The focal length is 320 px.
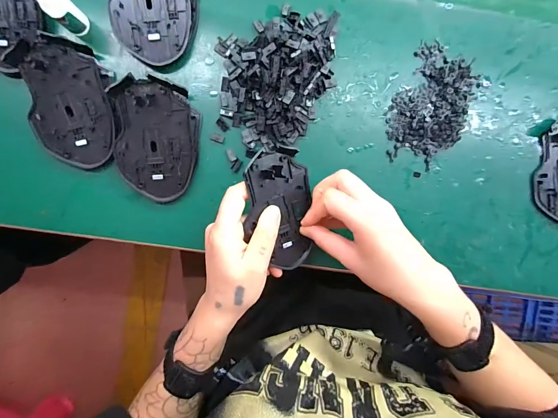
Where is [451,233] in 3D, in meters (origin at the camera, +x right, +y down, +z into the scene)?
(0.197, 0.028, 0.370)

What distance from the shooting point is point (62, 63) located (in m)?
0.297

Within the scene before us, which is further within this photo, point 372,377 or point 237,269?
point 372,377

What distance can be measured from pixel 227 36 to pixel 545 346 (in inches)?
33.89

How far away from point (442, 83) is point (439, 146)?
0.066 meters

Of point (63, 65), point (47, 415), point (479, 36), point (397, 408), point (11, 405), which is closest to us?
point (397, 408)

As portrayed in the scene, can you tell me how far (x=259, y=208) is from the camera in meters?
0.296

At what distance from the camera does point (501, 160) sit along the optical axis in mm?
361

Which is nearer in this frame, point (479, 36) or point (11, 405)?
point (479, 36)

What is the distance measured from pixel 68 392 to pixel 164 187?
136.9 cm

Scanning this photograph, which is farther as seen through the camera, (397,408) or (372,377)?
(372,377)

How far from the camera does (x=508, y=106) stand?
355 millimetres

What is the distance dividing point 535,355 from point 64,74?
0.915 m

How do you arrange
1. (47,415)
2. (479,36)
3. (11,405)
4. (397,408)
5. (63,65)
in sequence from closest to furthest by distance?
(397,408) < (63,65) < (479,36) < (47,415) < (11,405)

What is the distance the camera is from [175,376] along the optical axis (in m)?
0.322

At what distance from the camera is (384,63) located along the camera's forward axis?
0.344 meters

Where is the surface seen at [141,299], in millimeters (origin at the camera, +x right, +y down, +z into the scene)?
(-454, 298, 1066)

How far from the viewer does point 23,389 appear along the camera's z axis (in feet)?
3.917

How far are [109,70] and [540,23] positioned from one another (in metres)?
0.456

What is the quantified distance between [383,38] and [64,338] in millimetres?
1434

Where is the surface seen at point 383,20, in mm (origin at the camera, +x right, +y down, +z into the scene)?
(110, -198, 341)

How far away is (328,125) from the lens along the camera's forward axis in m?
0.343

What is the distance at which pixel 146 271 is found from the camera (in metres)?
1.060
